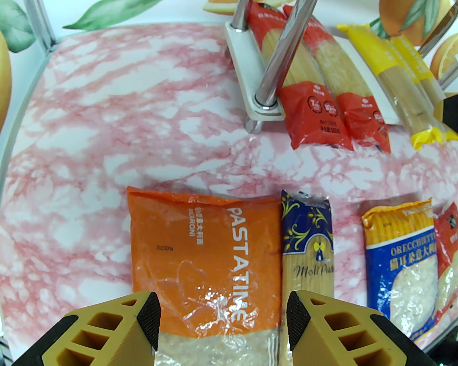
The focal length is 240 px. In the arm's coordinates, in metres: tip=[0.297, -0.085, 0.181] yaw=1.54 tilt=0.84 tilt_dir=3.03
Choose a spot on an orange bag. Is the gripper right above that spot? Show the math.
Orange bag: at (209, 254)
Spot straight below the gripper: (198, 282)
Error right in the image ≈ 0.010 m
Error up in the image ≈ 0.027 m
Image right, in the arm's axes = (cos(yaw), sin(yaw)) = (cos(1.54), sin(1.54)) = (0.031, 1.000)
Image up, in the arm's axes = (-sin(yaw), cos(yaw)) = (-1.000, 0.031)
Move = error right × image right + error up × image up = 0.010 × (0.031, 1.000) + 0.027 × (-1.000, 0.031) = (-0.027, 0.011) m
Target = tip + move = (0.297, -0.085) + (-0.027, 0.011) = (0.270, -0.074) m
Distance to move = √((-0.027)² + 0.011²) = 0.029 m
Lined up (within 0.02 m)? 0.029 ≥ 0.02, so no
